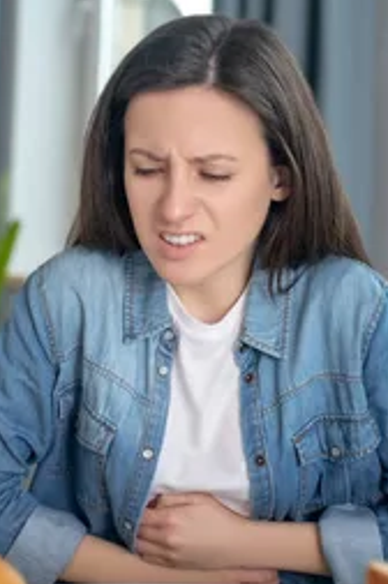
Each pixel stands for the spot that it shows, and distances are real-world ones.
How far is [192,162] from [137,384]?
0.86 feet

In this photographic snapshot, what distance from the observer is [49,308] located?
1.43m

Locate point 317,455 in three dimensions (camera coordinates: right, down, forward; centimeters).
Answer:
(13, 17, 140)

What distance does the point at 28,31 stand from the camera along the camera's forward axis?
158 inches

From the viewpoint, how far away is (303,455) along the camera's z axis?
1395 millimetres

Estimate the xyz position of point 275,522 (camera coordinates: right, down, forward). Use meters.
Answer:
(0.08, 0.23, 1.32)

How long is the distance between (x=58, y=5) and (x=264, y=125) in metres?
2.85

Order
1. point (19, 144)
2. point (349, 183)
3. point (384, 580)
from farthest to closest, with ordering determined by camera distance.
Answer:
1. point (19, 144)
2. point (349, 183)
3. point (384, 580)

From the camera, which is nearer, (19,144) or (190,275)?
(190,275)

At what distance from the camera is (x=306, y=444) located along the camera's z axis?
1.39 meters

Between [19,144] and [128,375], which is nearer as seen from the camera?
[128,375]

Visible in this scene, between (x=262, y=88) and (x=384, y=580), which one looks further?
(x=262, y=88)

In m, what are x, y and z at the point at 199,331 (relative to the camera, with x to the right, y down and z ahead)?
(0.01, 0.04, 1.44)

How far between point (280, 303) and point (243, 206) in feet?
0.47

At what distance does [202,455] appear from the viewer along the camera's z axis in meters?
1.42

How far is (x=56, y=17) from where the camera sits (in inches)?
161

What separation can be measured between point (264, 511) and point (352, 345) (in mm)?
201

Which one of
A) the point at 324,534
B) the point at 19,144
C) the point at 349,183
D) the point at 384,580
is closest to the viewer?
the point at 384,580

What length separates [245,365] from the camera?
1.42 metres

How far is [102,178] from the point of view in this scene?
1477 millimetres

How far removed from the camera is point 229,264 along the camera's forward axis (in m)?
1.44

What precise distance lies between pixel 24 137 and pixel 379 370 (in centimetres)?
280

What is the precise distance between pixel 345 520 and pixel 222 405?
0.65ft
